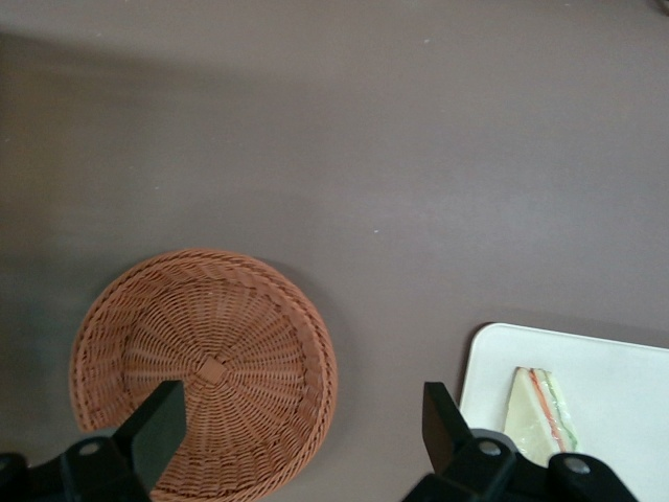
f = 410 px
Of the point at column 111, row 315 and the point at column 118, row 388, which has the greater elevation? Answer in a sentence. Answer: The point at column 111, row 315 is higher.
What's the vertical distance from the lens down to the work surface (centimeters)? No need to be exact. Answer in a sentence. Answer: The camera is at 49 centimetres.
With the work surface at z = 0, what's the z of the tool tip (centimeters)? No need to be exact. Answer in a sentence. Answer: I'd estimate 33 centimetres.
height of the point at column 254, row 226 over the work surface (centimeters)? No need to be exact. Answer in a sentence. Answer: Its height is 0 centimetres.
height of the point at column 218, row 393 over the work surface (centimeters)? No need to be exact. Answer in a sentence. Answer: Its height is 2 centimetres.
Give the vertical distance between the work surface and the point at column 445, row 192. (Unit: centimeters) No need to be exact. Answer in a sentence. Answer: Its height is 0 centimetres.
